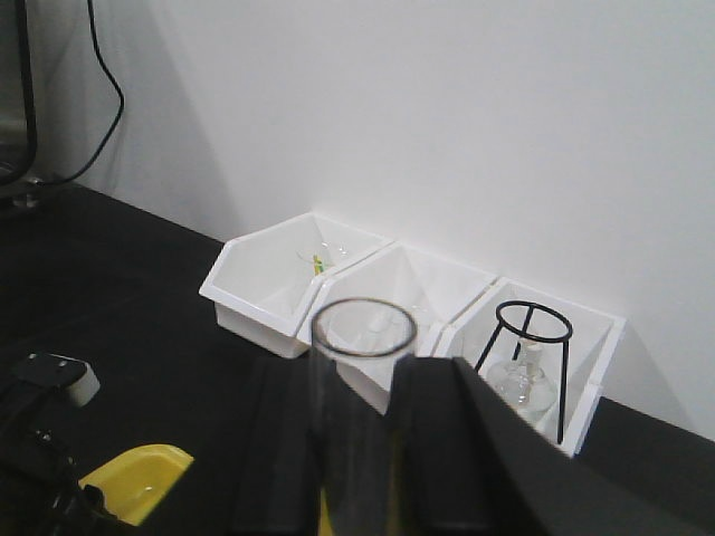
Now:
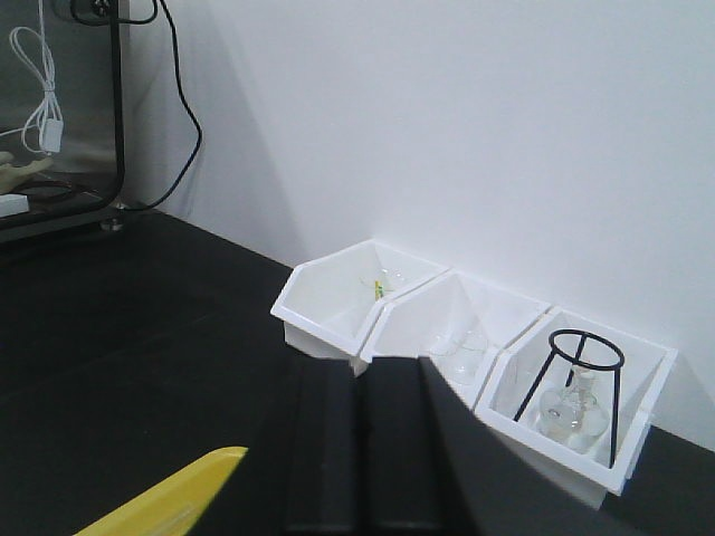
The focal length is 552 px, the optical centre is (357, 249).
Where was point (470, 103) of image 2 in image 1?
[412, 62]
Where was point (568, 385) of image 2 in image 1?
[515, 359]
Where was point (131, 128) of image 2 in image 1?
[42, 93]
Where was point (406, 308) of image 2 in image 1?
[346, 284]
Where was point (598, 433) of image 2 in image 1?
[545, 407]
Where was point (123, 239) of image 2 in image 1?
[38, 216]
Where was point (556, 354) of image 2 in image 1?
[503, 327]
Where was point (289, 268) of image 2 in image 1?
[221, 243]
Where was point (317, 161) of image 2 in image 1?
[251, 128]
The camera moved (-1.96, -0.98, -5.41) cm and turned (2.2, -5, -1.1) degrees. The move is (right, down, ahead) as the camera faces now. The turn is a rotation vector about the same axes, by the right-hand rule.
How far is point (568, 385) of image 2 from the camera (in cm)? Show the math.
In image 1: (515, 359)
Lens distortion: small
With the camera's turn undone = (515, 359) rotated by (-2.2, 5, 1.1) degrees = (568, 388)
Shift in y = 388 - 385 = 3 px, too small to triangulate
Estimated depth ≈ 64.2 cm
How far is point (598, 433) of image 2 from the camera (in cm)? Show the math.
In image 1: (545, 407)
Lens distortion: small
With the camera's turn undone = (545, 407) rotated by (-2.2, 5, 1.1) degrees = (600, 440)
Shift in y = 440 - 433 = 7 px, too small to triangulate
Estimated depth ≈ 63.0 cm
